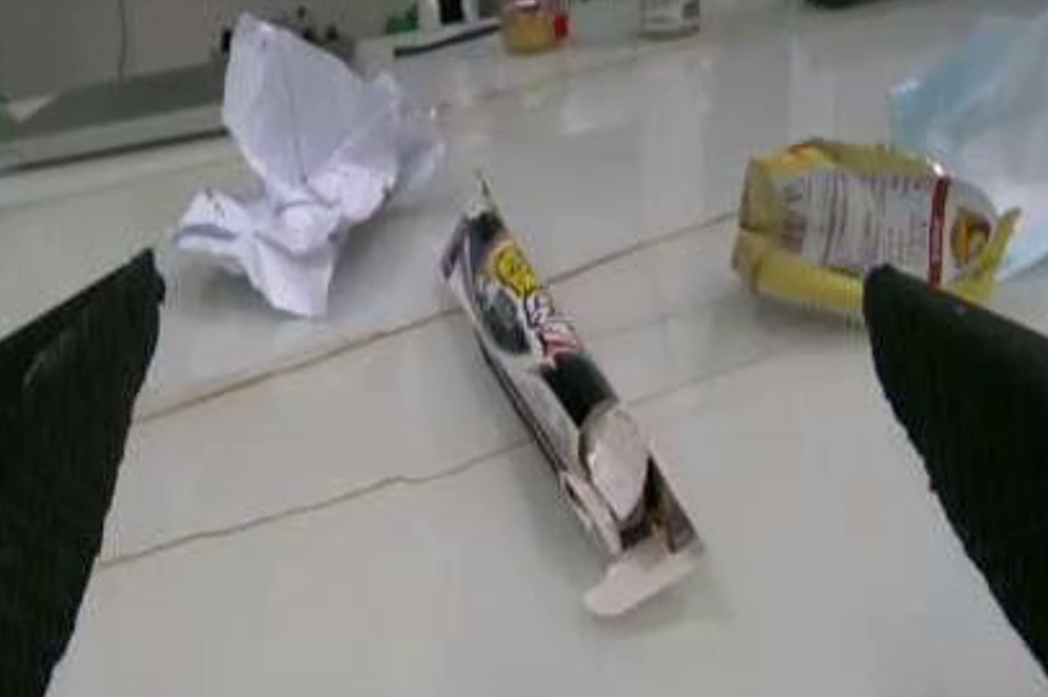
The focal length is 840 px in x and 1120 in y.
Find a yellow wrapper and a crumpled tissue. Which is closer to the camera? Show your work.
Yellow wrapper: pixel (863, 215), depth ≈ 30.2 cm
Crumpled tissue: pixel (300, 158), depth ≈ 47.0 cm
Compare the depths: 30.2 < 47.0
Answer: yellow wrapper
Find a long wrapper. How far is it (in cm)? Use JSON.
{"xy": [553, 378], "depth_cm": 26.3}
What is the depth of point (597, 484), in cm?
23.2
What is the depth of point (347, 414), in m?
0.32
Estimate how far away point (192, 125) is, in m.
0.67
